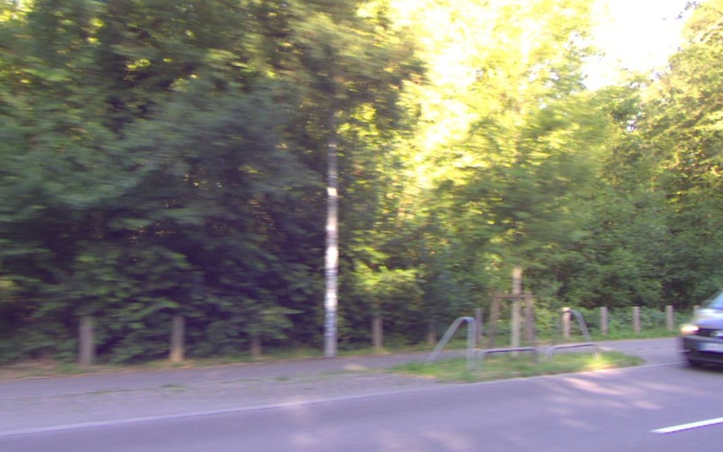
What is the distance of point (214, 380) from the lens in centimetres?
901

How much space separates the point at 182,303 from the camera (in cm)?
1182

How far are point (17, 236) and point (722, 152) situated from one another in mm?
28188

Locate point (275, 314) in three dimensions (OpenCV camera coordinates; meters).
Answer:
(-1.67, 1.64, 12.67)

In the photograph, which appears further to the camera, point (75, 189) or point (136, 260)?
point (136, 260)

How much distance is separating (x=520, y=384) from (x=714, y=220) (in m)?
17.2

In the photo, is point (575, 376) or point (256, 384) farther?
point (575, 376)

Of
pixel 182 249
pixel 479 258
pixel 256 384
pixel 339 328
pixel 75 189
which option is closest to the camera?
pixel 256 384

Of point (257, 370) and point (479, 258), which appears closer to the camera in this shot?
point (257, 370)

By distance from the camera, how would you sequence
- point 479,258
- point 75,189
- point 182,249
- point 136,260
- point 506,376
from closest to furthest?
point 75,189
point 506,376
point 136,260
point 182,249
point 479,258

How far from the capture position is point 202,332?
13.4 m

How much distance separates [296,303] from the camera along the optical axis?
15.0 m

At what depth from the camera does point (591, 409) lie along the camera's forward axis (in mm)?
7813

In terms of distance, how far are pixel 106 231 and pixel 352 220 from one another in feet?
20.1

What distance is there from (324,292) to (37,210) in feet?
18.5

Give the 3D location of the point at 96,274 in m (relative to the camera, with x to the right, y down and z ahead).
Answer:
(-4.52, 0.77, 10.83)

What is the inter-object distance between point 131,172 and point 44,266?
303 cm

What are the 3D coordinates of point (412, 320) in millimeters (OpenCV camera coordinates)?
(1145, 2172, 16060)

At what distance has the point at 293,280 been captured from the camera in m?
12.8

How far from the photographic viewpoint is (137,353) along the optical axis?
37.7 ft

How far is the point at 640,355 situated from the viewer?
1360cm

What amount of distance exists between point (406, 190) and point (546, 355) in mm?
5594

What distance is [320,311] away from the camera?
14.4 metres
